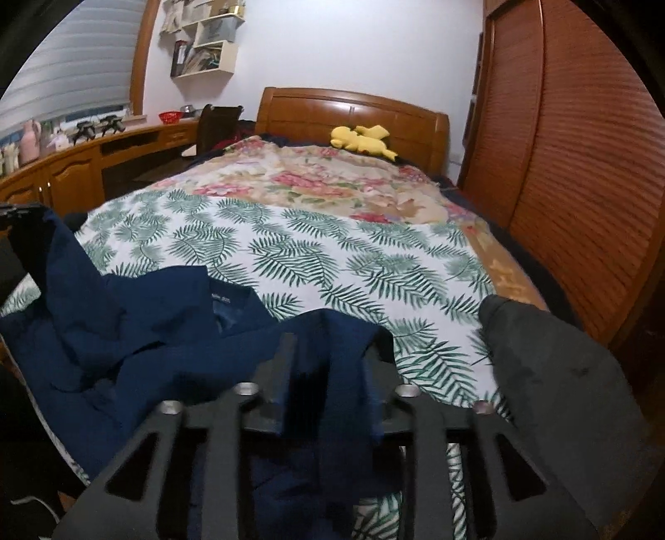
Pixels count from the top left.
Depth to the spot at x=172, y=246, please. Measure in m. 0.470m
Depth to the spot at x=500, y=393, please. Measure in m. 0.239m
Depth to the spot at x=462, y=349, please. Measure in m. 0.315m
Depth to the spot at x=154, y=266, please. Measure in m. 0.402m
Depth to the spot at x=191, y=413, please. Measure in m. 0.062m
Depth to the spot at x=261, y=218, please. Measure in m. 0.638m
